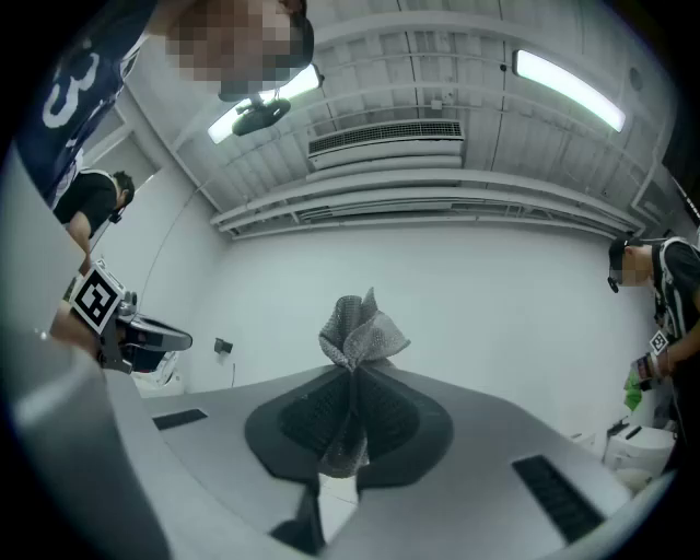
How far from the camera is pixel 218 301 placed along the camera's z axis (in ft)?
6.660

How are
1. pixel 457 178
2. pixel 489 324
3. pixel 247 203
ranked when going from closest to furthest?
pixel 489 324 < pixel 457 178 < pixel 247 203

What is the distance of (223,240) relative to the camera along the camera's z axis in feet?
8.988

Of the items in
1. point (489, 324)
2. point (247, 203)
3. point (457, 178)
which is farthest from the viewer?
point (247, 203)

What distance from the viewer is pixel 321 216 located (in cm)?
208.2

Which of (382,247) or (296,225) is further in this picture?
(296,225)

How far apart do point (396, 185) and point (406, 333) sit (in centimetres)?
142.8

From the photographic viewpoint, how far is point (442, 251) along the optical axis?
142.4 cm

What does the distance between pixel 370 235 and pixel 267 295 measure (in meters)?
1.352

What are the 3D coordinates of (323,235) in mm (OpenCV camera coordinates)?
(-366, -589, 2060)

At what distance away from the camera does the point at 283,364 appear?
1.275 metres

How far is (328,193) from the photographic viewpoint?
1.772 metres

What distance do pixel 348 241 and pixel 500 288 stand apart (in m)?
1.547

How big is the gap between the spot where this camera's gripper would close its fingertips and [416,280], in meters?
1.350

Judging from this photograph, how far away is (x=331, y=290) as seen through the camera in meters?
1.548

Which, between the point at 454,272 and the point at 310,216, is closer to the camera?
the point at 454,272

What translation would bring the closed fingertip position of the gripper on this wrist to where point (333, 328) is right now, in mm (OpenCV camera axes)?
(-6, -21, 2)

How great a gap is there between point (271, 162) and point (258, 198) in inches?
20.04

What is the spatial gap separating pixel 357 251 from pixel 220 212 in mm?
2648

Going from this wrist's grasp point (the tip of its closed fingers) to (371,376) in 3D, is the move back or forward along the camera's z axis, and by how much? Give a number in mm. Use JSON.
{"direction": "back", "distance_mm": 21}

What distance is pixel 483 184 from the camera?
1.311 metres

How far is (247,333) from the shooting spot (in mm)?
1572

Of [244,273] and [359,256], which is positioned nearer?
[359,256]

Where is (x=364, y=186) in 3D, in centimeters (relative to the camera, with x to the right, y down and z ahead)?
(13.8, -101.5, 162.1)

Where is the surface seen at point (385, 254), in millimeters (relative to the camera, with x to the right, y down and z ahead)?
(331, -269, 1597)

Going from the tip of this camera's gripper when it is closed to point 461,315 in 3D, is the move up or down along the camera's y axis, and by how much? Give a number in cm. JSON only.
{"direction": "down", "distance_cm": 19.2}

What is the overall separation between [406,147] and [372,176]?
0.424m
